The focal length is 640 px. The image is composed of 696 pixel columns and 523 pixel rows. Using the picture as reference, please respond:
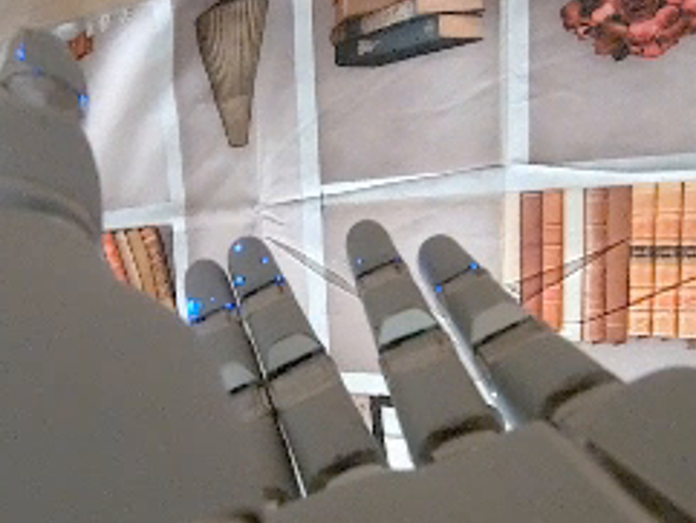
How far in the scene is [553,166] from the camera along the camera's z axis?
0.50m

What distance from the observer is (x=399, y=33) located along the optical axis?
1.742ft

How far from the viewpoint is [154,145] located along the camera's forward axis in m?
0.64

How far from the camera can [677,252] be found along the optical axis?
47.1 cm

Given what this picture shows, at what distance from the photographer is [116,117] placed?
0.65m

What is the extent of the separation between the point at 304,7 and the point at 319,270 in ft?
0.67

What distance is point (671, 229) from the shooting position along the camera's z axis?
0.47 meters

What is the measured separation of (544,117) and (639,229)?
3.90 inches

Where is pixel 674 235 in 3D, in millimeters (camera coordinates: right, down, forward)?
(218, -14, 471)

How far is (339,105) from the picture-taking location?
558 millimetres

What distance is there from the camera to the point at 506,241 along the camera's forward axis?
20.21 inches

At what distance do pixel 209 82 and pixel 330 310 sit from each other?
8.93 inches

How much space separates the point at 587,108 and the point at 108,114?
1.472ft

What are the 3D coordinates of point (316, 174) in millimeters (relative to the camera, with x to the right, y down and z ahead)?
(-31, -68, 571)

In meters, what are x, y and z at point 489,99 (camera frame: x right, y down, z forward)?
(0.102, -0.109, 0.512)

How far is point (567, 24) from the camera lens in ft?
1.60

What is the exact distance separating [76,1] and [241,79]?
17.1 cm
